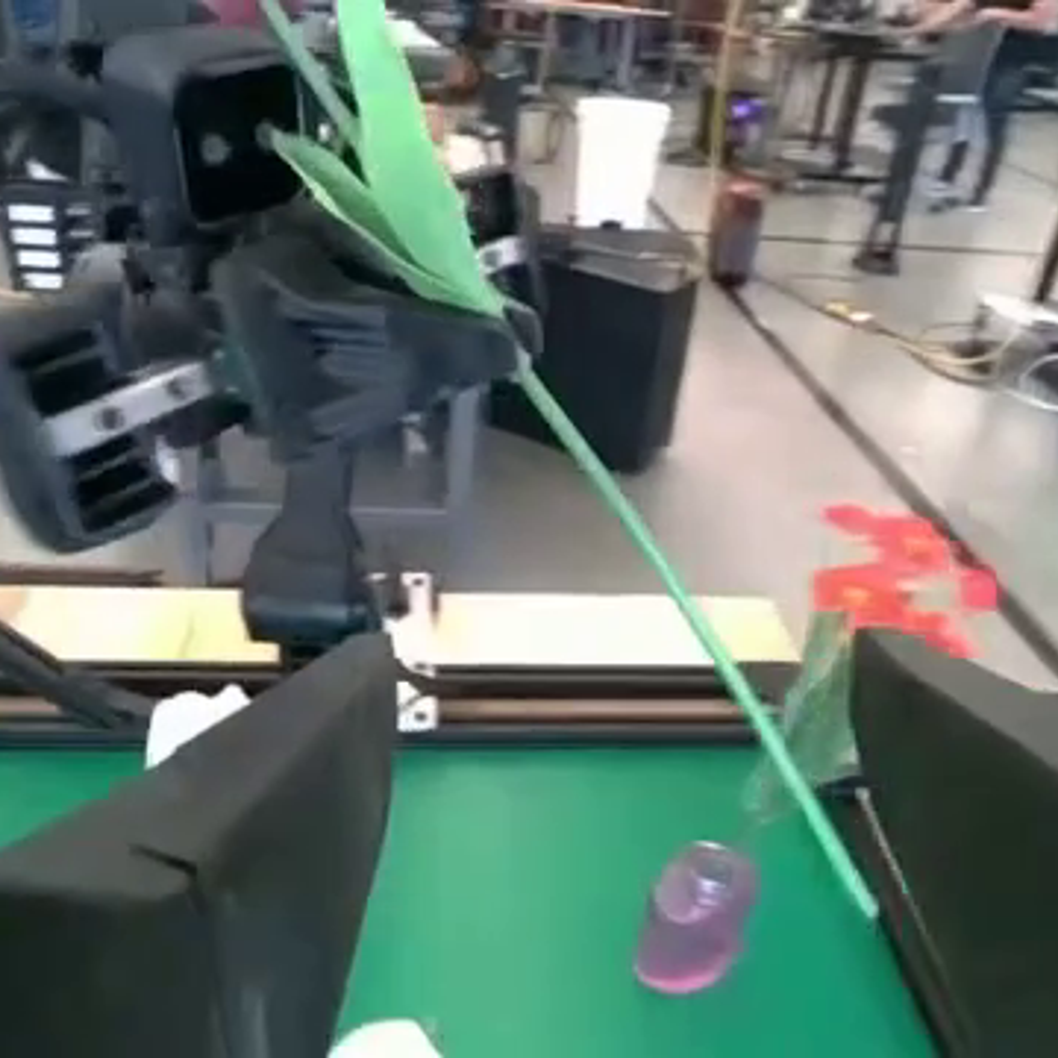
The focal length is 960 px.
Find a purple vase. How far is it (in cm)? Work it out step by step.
Position in the image: (692, 927)
Endpoints: (651, 907), (742, 932)
Size in the image = √((742 − 651)² + (932 − 907)²) = 94 px
True size ≈ 5.4 cm
Depth = focal length × true size ÷ size in the image = 960 × 5.4 ÷ 94 = 55.1 cm
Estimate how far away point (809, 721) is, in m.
0.493
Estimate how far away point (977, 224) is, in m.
5.034
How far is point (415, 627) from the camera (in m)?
0.761
